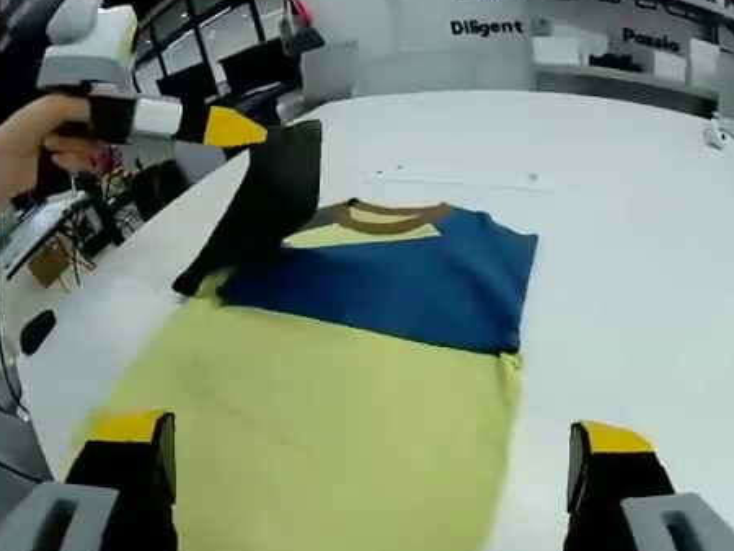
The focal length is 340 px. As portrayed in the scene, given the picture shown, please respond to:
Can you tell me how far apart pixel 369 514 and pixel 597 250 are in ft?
0.997

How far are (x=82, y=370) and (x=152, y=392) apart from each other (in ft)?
0.530

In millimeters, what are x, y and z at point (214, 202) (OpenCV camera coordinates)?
(-287, -135, 593)

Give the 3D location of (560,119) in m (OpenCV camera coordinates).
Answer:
(0.401, -0.320, 0.579)

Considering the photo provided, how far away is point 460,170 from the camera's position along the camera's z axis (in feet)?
1.536

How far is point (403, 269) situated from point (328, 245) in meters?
0.100

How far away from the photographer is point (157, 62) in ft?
11.904

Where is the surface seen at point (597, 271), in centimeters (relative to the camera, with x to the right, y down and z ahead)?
(21.3, -0.2, 26.7)

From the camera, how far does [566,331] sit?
231mm

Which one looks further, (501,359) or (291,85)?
(291,85)

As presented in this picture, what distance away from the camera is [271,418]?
230 mm

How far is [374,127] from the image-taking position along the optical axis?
720 mm

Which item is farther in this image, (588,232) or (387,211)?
(387,211)

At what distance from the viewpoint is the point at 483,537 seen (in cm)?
14.0

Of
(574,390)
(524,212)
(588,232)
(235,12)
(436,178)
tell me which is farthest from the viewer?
(235,12)

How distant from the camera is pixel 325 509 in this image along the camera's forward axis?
6.78 inches

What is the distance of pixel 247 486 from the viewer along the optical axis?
19.0 centimetres

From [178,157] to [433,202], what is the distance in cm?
240.3

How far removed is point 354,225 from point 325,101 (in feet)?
7.236

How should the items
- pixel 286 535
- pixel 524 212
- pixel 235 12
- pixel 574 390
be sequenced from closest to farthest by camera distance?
1. pixel 286 535
2. pixel 574 390
3. pixel 524 212
4. pixel 235 12

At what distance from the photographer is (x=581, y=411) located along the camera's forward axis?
0.181 meters

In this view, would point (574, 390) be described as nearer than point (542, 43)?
Yes

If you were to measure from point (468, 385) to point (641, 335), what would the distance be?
15.0 cm
